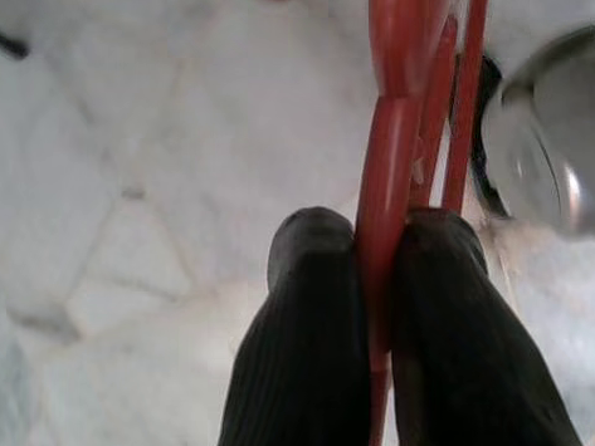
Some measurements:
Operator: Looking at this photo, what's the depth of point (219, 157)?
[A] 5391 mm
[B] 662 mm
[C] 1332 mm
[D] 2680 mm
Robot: B
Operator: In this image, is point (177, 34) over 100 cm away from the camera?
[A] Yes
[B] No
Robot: B
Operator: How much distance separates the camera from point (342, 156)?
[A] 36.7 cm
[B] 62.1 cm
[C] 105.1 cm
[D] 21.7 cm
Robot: B
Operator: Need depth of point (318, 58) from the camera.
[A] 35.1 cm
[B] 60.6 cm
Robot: B
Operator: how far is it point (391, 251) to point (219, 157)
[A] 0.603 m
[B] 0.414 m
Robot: A
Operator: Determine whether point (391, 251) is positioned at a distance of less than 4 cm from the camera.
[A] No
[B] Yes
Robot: A
